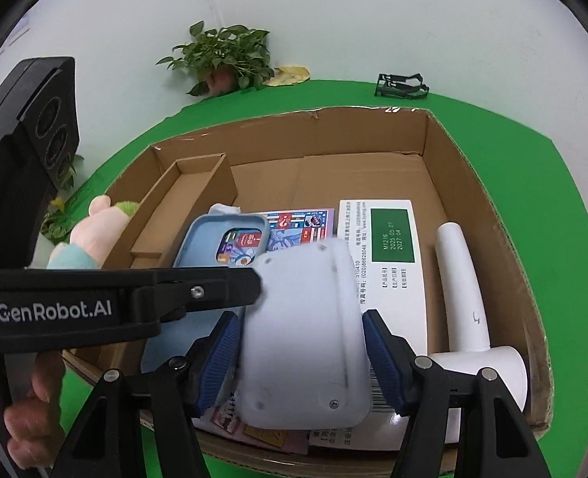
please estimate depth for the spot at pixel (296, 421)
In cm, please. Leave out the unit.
9.1
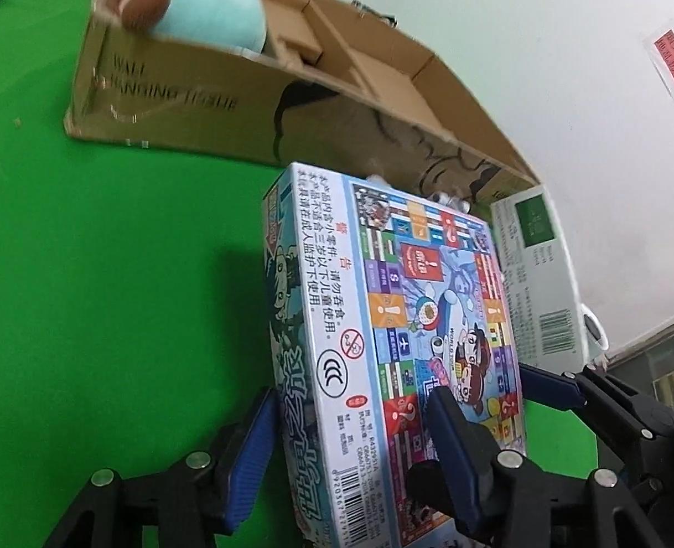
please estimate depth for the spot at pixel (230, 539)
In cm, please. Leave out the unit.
10.2
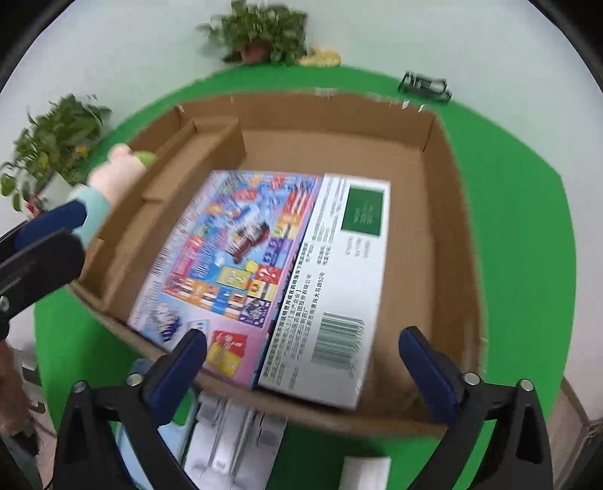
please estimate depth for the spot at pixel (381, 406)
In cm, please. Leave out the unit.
14.0
